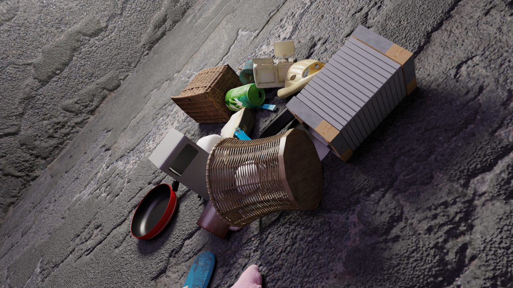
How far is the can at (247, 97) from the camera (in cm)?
129.4
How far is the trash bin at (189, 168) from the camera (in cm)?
110.8
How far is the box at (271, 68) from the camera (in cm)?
115.4
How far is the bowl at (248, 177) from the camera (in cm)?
107.7
